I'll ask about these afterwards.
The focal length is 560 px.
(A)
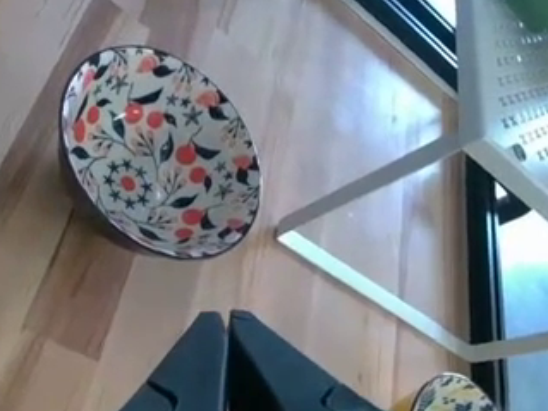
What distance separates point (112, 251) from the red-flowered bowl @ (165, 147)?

Approximately 7.3 centimeters.

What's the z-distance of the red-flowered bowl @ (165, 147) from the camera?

33.4 centimeters or so.

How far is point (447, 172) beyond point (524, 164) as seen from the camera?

Just about 29.2 centimeters.

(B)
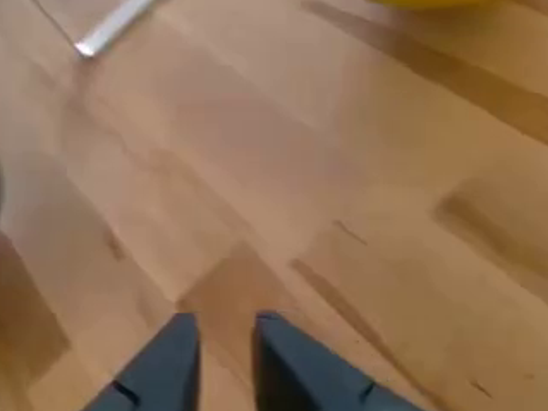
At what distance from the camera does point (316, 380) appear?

Around 7.6 centimeters.

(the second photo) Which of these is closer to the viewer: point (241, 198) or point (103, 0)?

Point (241, 198) sits closer.

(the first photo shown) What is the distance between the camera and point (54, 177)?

Maybe 29.2 centimeters.

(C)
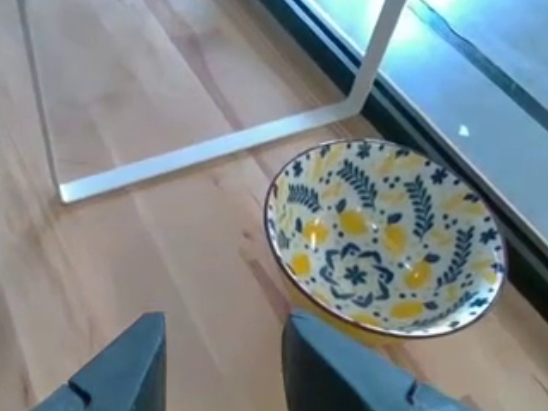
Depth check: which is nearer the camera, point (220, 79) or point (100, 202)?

Point (100, 202), I think.

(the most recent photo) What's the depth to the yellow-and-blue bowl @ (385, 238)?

It's 33.9 centimeters away.

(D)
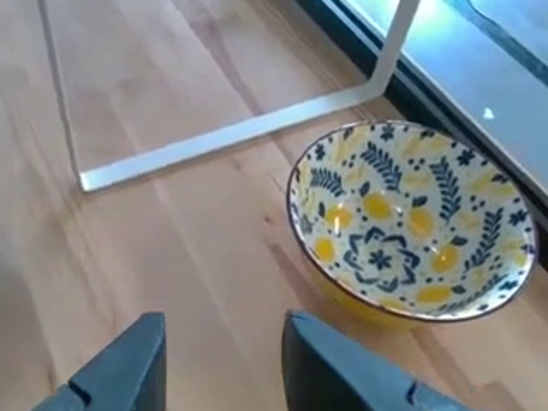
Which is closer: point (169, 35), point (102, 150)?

Point (102, 150) is nearer the lens.

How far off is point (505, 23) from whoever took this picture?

203.1 centimeters.

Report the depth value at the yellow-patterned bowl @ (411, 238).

Around 33.3 centimeters.

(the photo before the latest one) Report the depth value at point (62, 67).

It's about 40.7 centimeters away.

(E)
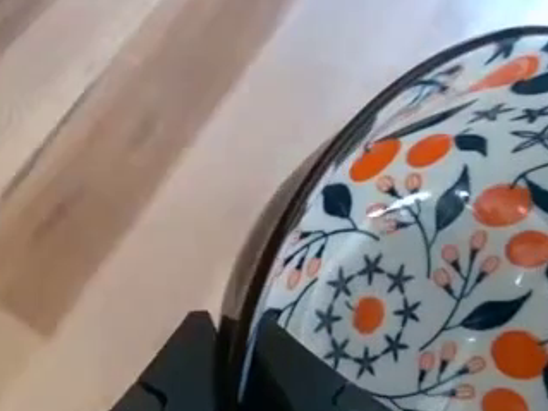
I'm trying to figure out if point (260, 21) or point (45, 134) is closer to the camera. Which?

That's point (45, 134).

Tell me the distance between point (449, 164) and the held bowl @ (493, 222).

Estimated: 2.0 centimeters.

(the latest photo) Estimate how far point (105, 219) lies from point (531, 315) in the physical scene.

Estimated: 13.3 centimeters.

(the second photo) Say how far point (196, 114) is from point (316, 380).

Roughly 20.1 centimeters in a straight line.

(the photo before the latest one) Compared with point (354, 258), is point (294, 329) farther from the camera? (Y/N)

N

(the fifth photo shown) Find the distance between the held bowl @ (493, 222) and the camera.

Its depth is about 14.6 centimeters.

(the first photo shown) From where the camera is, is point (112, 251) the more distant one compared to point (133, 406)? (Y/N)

Y

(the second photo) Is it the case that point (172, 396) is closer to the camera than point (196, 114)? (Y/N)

Y

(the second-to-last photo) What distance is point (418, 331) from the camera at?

I'd say 31.2 centimeters.

